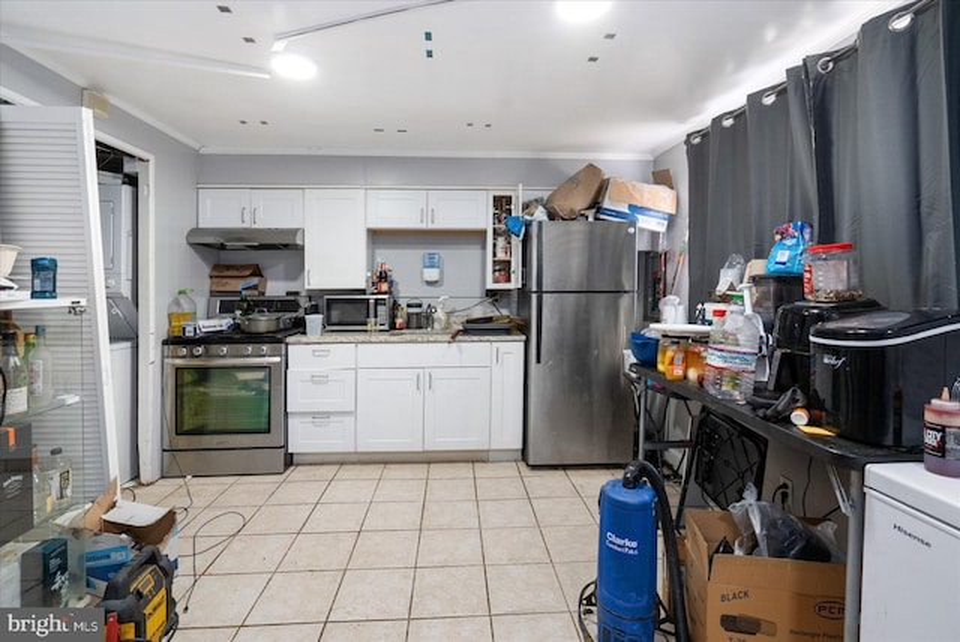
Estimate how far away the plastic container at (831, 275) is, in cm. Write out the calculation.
Endpoints: (831, 243), (831, 302)
Actual span ≈ 20.6 cm
Span in the image = 302 - 243 = 59 px
Focal length ≈ 460 px
Distance = focal length × actual span / span in the image = 460 × 20.6 / 59 = 160.6 cm
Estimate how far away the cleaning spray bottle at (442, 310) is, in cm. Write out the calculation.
Endpoints: (441, 295), (440, 330)
Actual span ≈ 28.8 cm
Span in the image = √((441 - 440)² + (330 - 295)²) = 35 px
Distance = focal length × actual span / span in the image = 460 × 28.8 / 35 = 378.5 cm
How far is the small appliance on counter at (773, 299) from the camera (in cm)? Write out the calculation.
Endpoints: (770, 274), (770, 332)
Actual span ≈ 22.9 cm
Span in the image = 332 - 274 = 58 px
Distance = focal length × actual span / span in the image = 460 × 22.9 / 58 = 181.6 cm
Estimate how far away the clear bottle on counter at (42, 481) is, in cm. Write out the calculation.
Endpoints: (35, 446), (36, 525)
Actual span ≈ 30.2 cm
Span in the image = √((36 - 35)² + (525 - 446)²) = 79 px
Distance = focal length × actual span / span in the image = 460 × 30.2 / 79 = 175.8 cm
